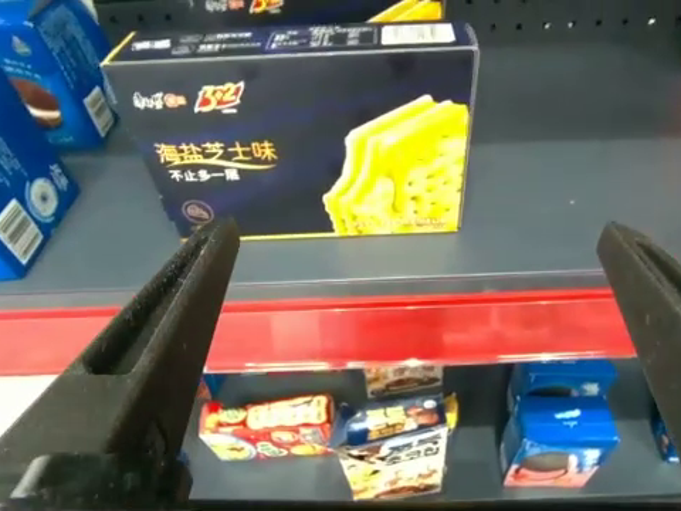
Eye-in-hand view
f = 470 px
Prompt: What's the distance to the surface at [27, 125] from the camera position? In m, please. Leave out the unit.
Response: 0.273

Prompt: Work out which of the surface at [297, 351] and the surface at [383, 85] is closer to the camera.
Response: surface at [383, 85]

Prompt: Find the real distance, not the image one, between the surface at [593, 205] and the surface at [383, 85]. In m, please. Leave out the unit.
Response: 0.152

